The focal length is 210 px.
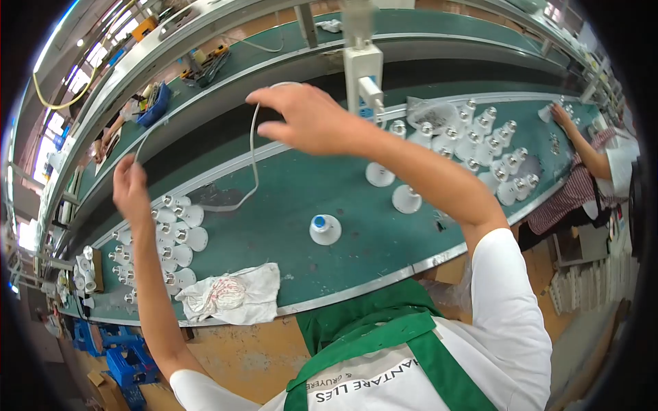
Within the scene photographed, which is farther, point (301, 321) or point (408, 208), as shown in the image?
point (301, 321)

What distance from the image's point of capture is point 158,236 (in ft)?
1.49

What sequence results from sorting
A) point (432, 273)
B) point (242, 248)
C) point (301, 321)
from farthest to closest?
1. point (432, 273)
2. point (301, 321)
3. point (242, 248)

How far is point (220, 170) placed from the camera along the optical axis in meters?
0.54

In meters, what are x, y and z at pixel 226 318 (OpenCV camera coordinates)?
(-0.231, 0.257, 0.405)

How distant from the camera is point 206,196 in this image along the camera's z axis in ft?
1.74

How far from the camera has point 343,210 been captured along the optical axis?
1.528 feet

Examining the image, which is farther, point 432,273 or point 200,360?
point 200,360

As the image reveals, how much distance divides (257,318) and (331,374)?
9.70 inches

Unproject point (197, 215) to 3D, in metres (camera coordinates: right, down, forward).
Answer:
(-0.349, 0.017, 0.503)

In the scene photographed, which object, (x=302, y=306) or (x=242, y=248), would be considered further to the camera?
(x=242, y=248)

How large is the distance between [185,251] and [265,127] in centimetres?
44.4

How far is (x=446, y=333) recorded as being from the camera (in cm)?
18.3

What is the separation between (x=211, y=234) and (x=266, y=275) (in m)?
0.20

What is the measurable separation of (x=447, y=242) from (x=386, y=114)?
1.198 feet

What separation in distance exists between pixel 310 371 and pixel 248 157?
519 mm

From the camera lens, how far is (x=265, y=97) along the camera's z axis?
19.9 centimetres

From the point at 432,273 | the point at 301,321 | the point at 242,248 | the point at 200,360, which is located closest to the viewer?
the point at 242,248

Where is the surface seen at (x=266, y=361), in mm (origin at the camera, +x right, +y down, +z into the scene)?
(-371, 967, 1034)

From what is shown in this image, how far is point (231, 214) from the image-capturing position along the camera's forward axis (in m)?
0.50

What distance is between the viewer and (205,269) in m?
0.47

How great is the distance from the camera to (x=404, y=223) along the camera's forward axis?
1.422 ft

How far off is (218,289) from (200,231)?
0.17 m
